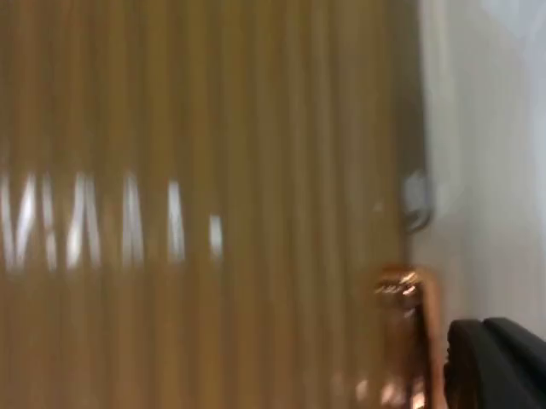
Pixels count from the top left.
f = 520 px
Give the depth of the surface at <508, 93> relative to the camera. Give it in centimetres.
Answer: about 24.8 centimetres
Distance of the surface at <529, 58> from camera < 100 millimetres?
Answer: no
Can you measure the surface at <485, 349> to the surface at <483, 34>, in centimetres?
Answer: about 17.5 centimetres
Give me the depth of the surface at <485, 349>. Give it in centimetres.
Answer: about 10.0 centimetres
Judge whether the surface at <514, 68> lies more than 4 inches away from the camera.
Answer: yes
